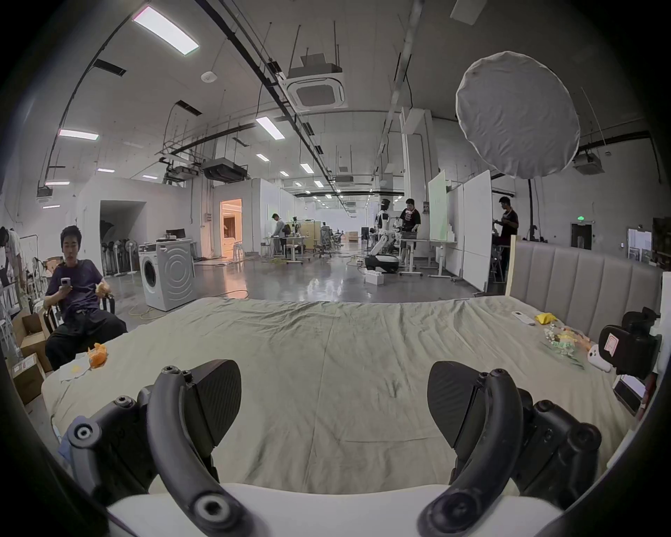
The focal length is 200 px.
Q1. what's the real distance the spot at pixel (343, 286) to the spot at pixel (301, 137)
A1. 14.2 feet

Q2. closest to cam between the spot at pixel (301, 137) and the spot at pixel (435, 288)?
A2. the spot at pixel (435, 288)

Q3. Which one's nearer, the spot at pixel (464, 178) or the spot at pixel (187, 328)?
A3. the spot at pixel (187, 328)

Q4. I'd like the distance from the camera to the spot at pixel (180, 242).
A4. 6.6 feet

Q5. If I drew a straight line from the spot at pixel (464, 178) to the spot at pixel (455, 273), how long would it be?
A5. 14.5 feet

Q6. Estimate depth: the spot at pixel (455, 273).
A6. 11.3 feet

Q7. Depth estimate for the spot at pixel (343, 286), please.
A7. 10.6 feet

